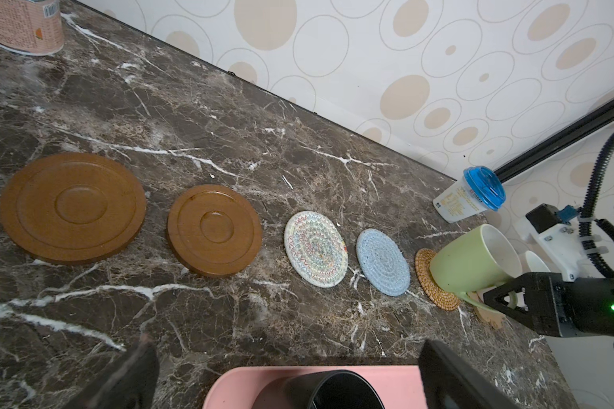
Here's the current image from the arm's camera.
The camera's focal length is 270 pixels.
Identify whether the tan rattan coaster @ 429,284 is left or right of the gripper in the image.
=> right
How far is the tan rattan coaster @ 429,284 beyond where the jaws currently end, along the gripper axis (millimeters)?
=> approximately 289mm
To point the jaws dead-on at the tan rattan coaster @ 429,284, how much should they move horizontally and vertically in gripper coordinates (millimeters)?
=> right: 242mm; down: 233mm
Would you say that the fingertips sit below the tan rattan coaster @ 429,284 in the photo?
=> yes
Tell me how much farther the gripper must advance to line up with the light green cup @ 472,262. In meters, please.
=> approximately 0.255m
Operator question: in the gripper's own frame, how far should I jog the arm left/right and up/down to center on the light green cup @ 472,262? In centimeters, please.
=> right: 27.3cm; down: 16.2cm
